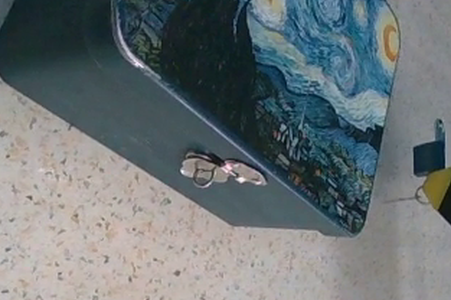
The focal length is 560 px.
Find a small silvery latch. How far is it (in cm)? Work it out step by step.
Pixel: (224, 169)
Edges: (182, 165), (265, 184)
Apparent size = √((265 − 182)² + (184 − 165)²) = 85 px
Physical size ≈ 3.5 cm
Distance from the camera = focal length × physical size / apparent size = 560 × 3.5 / 85 = 23.1 cm
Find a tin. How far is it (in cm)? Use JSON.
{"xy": [199, 13], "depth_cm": 18.5}
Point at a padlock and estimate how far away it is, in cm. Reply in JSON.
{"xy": [428, 152], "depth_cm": 44.2}
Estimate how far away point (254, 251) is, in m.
0.332
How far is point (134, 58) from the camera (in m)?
0.164
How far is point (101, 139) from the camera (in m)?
0.239
